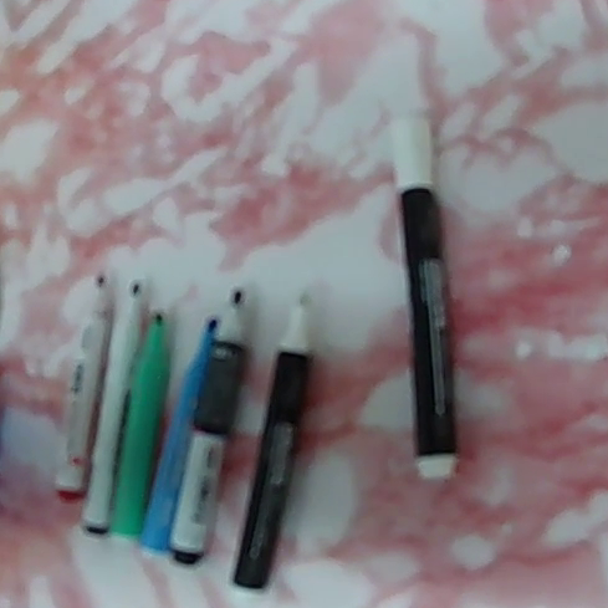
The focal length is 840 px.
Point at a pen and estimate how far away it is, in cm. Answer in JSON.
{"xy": [275, 455], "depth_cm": 34.4}
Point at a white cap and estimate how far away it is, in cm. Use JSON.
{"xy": [413, 137], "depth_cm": 32.9}
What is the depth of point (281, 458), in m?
0.343
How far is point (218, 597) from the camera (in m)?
0.366
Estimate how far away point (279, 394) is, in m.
0.348
